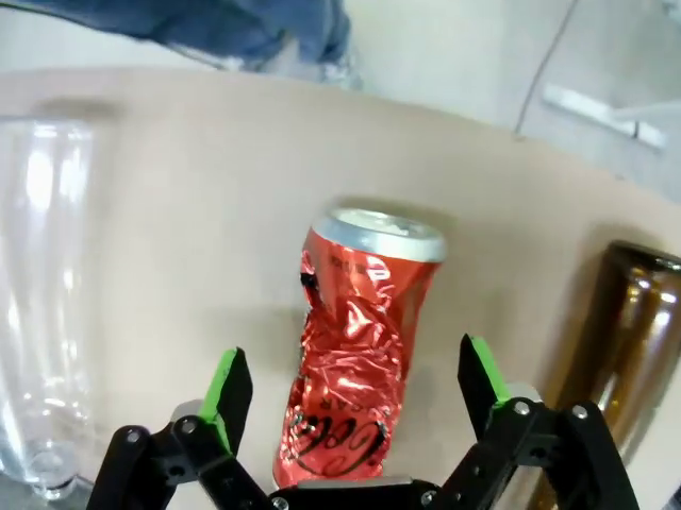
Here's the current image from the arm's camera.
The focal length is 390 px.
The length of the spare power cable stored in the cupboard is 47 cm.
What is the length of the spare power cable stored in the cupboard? The spare power cable is 47 cm long.
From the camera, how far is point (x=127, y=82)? Approximately 0.16 meters
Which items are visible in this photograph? The photograph shows a crumpled red can, a clear transparent container, a brown bottle, a black gripper with green finger pads, a light-coloured table surface, and some blue fabric in the background.
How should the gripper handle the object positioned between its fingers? It should close gently and evenly around the object's sides, as the thin walls are already dented and could crumple further.
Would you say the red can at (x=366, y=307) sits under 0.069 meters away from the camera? No
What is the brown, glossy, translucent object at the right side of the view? It appears to be a brown bottle.
